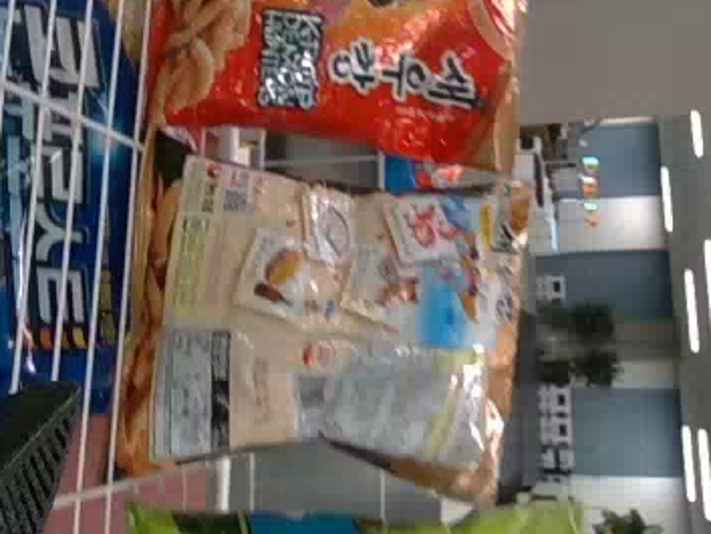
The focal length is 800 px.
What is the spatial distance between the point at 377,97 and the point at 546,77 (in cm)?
158.4

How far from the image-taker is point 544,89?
6.402 ft

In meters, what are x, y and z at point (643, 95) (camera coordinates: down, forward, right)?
(-0.434, 1.945, 0.730)

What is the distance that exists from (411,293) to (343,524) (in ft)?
0.388

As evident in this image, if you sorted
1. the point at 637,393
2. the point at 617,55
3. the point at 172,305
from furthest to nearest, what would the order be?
1. the point at 637,393
2. the point at 617,55
3. the point at 172,305

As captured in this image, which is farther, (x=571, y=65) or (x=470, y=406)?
(x=571, y=65)

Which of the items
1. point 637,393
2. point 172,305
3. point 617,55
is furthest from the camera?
point 637,393

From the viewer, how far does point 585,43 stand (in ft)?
5.683

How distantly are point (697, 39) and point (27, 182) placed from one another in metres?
1.649

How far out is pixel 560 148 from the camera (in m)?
9.060

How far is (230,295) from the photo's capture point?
368 millimetres

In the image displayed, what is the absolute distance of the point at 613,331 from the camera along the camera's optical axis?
30.210ft

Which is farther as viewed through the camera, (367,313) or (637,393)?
(637,393)

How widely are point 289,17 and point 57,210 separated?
0.154 m

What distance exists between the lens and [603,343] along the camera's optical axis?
9244mm

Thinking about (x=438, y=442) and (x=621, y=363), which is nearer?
(x=438, y=442)

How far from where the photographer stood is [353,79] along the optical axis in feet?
1.362

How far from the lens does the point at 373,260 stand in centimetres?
38.8

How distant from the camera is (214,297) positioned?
1.210 ft

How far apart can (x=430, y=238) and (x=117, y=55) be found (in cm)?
19.1

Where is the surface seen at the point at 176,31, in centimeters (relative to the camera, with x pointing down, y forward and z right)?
(-12.2, 40.2, -9.2)

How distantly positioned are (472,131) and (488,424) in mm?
160

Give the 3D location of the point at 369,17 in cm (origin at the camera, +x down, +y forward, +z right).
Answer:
(-13.3, 41.0, 0.8)
